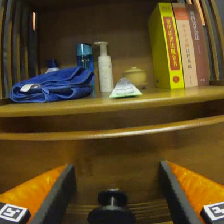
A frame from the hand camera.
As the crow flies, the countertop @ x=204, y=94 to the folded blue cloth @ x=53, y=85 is 12 in.
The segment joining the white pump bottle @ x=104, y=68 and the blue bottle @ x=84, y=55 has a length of 3 in.
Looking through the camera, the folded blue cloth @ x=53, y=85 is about 15 in away.
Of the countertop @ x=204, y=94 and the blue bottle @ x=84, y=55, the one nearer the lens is the countertop.
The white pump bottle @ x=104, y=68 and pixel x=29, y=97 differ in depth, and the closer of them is pixel x=29, y=97.
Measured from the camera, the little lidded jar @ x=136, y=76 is 21 in away.
